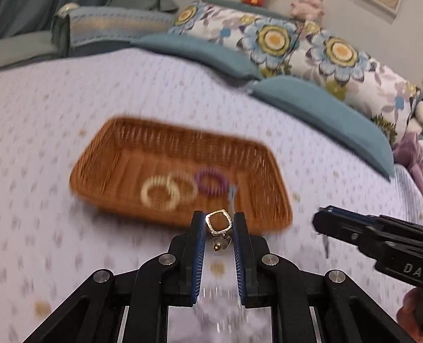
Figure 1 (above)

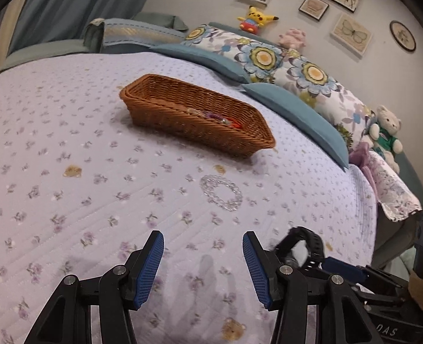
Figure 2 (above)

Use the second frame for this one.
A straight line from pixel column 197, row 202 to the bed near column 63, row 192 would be 0.16 m long.
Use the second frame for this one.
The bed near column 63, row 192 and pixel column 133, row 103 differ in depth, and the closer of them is the bed near column 63, row 192.
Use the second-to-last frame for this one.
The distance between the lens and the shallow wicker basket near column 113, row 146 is 0.33 m.
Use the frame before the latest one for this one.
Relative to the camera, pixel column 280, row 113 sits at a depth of 0.71 m.
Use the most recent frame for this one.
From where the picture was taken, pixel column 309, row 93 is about 0.83 m away.
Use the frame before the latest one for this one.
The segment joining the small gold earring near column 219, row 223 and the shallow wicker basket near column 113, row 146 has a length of 0.28 m.
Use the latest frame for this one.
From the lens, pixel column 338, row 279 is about 0.06 m away.
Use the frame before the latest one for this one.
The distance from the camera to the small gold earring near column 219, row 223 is 0.12 m.
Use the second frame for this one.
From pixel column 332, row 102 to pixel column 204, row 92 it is 0.81 m.
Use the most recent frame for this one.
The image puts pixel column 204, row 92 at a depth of 0.41 m.
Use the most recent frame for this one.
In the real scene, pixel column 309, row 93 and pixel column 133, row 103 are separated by 0.95 m, point to point.
